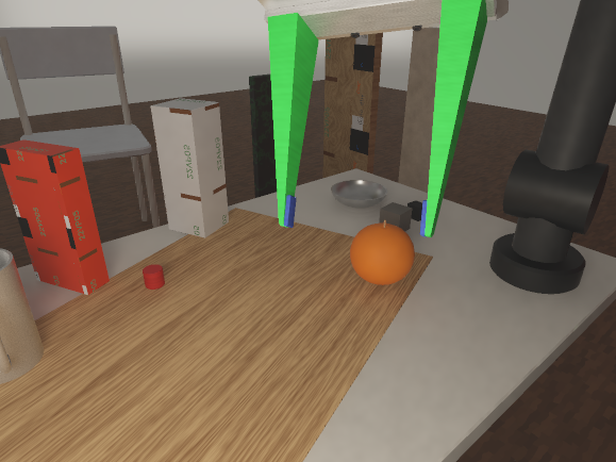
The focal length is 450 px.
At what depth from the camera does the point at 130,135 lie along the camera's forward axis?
1825 millimetres

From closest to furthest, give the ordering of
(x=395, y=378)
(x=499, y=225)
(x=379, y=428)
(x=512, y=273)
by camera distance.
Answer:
(x=379, y=428)
(x=395, y=378)
(x=512, y=273)
(x=499, y=225)

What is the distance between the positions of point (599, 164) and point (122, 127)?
1.847m

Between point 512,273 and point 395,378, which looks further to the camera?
point 512,273

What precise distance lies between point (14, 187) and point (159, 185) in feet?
7.019

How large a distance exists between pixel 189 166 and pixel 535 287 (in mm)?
506

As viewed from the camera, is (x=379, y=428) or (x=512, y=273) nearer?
(x=379, y=428)

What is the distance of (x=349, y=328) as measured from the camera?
1.707 feet

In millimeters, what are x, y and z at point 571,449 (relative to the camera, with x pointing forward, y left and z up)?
(1064, -622, -516)

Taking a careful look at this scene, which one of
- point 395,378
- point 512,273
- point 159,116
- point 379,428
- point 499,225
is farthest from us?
point 499,225

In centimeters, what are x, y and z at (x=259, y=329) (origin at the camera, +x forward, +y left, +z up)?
(51.8, 5.6, -11.2)

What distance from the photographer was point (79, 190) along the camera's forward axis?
1.761 feet

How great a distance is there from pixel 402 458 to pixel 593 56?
474 mm

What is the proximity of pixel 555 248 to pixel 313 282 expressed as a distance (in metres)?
0.316

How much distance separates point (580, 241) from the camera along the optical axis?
2.017 m

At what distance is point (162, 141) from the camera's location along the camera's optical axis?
67.7cm

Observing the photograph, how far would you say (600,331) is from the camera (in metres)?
1.454

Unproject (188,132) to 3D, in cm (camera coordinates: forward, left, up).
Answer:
(64.9, 17.0, 14.0)

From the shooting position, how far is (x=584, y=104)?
52.3cm

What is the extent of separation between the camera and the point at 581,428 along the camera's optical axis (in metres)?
1.118

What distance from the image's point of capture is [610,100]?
522mm

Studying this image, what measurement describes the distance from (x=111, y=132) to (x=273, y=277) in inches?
60.45
